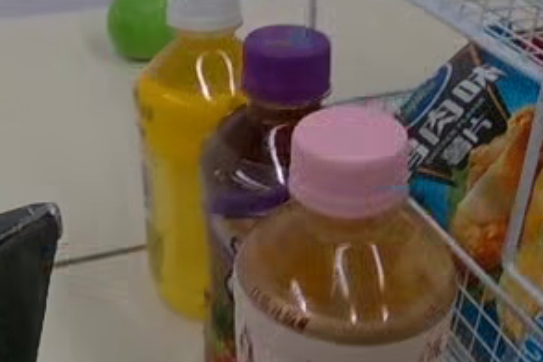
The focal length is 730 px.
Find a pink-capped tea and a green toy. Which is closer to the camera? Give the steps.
Pink-capped tea: pixel (340, 342), depth ~ 18.3 cm
Green toy: pixel (138, 2), depth ~ 57.9 cm
Comparison: 18.3 < 57.9
Closer to the camera: pink-capped tea
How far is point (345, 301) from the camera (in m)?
0.184
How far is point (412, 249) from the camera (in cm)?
19.5
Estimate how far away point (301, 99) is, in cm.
23.9
